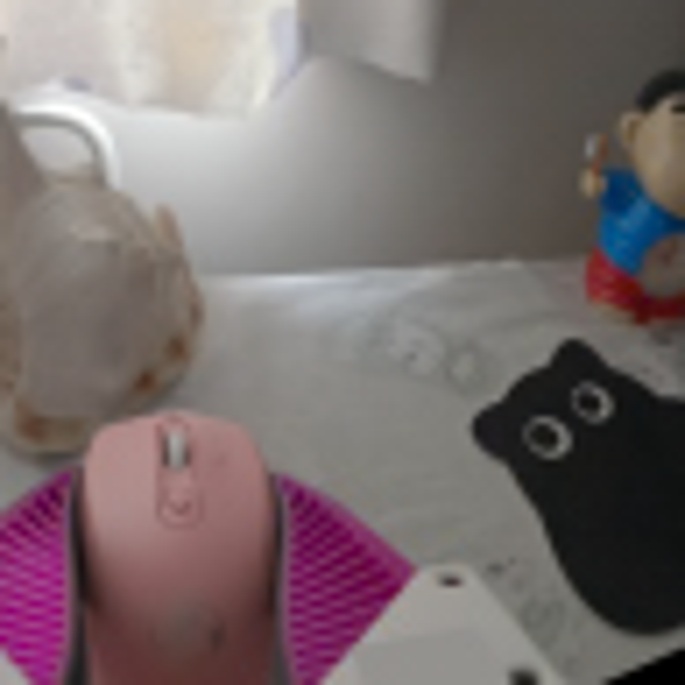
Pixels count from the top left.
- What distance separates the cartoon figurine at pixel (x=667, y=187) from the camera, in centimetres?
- It's roughly 44.3 centimetres from the lens.
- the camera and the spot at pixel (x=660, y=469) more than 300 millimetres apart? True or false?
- true
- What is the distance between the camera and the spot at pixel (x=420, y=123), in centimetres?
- It's roughly 71.2 centimetres from the lens.
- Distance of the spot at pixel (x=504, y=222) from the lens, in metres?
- That's 0.833 metres.
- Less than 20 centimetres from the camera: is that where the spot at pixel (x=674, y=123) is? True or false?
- false
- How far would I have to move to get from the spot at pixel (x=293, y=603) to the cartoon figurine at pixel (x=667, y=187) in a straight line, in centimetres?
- It comes to 47.0 centimetres.
